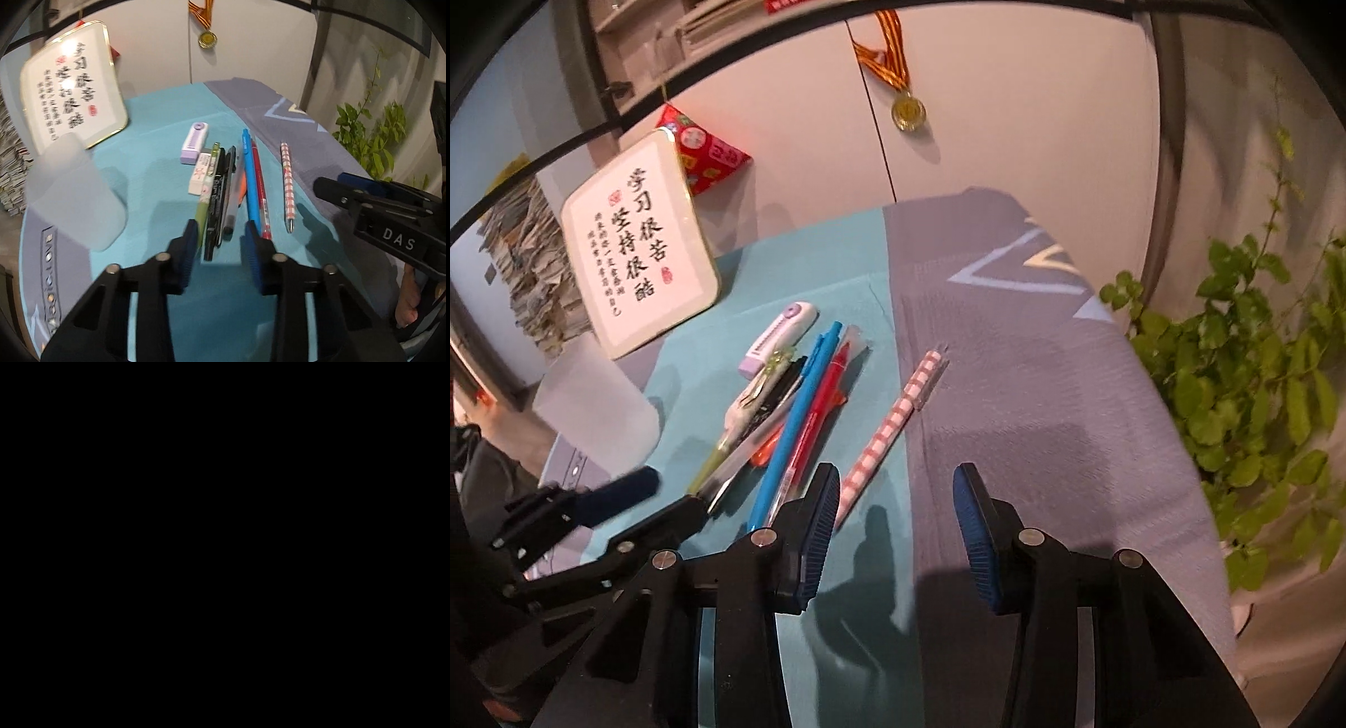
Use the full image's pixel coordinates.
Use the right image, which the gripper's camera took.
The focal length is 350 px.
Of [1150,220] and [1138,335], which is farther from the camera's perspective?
[1150,220]

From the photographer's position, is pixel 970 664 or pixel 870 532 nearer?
pixel 970 664

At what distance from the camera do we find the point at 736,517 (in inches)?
6.69

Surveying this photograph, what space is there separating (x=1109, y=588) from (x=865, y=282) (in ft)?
0.916

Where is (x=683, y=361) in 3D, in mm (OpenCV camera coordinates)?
(-202, -21, 285)

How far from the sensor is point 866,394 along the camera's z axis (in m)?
0.209

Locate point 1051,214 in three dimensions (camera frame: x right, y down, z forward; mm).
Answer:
(301, -324, 557)

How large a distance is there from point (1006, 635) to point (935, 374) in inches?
5.87

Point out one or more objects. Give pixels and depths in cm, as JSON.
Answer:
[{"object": "pen holder", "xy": [598, 403], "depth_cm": 17.2}, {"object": "checked pen", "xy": [887, 432], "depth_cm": 17.8}]

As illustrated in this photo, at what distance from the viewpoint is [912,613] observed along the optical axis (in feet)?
0.401

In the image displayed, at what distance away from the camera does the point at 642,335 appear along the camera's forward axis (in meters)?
0.326

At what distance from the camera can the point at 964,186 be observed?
0.536 metres

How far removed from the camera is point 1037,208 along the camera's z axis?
21.72 inches

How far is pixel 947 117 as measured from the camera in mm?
443

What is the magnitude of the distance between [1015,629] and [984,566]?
0.072 m

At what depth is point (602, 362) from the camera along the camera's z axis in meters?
0.179

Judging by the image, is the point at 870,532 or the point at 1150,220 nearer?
the point at 870,532

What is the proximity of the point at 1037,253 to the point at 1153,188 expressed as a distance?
0.529 metres
